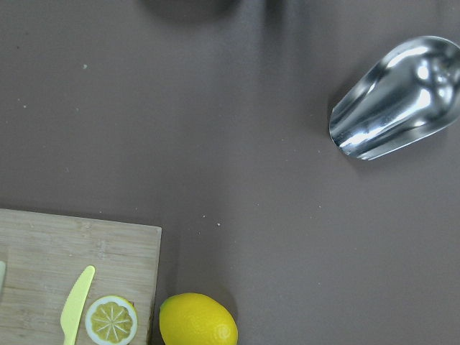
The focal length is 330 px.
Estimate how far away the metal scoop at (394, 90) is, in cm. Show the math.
Actual size ≈ 9.6 cm
Endpoints: (381, 60), (416, 140)
Apparent size = √((416 - 381)² + (140 - 60)²) = 87 px
Distance from the camera = focal length × actual size / apparent size = 330 × 9.6 / 87 = 36.4 cm
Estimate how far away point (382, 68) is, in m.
0.361
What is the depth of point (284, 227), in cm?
38.7
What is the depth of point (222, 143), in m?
0.394
